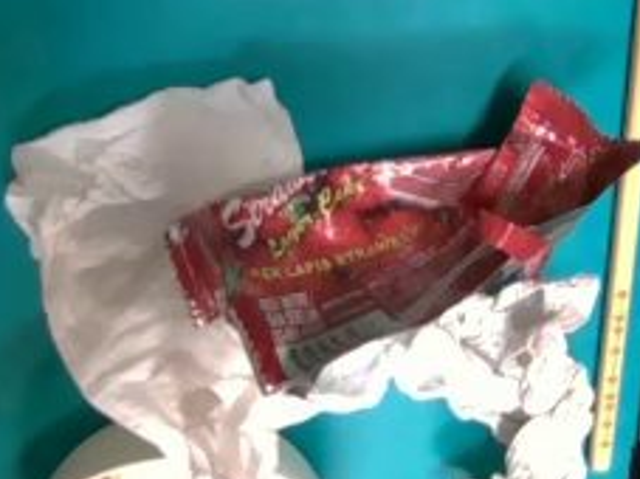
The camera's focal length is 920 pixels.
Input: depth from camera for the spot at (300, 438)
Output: about 326 mm
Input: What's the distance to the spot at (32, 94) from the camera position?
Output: about 267 mm
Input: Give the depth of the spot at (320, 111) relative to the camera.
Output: about 279 mm
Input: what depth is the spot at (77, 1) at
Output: about 258 mm
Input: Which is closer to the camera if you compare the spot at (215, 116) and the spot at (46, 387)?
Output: the spot at (215, 116)
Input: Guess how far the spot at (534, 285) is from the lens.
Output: about 283 mm
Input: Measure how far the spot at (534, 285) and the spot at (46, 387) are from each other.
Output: about 161 mm
